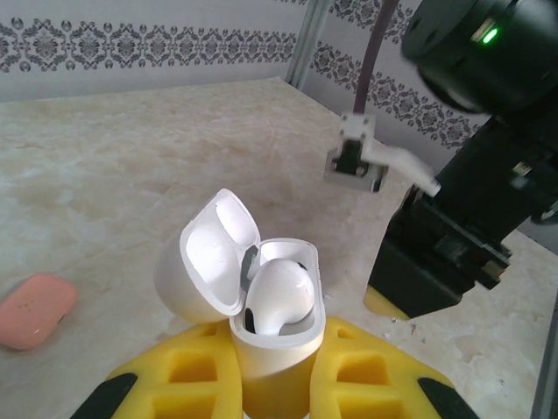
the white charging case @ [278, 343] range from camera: 0.07 m.
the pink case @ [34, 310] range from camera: 0.26 m.
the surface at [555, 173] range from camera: 0.19 m.
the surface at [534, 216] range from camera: 0.21 m.
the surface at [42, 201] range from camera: 0.36 m.
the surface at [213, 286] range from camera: 0.07 m.
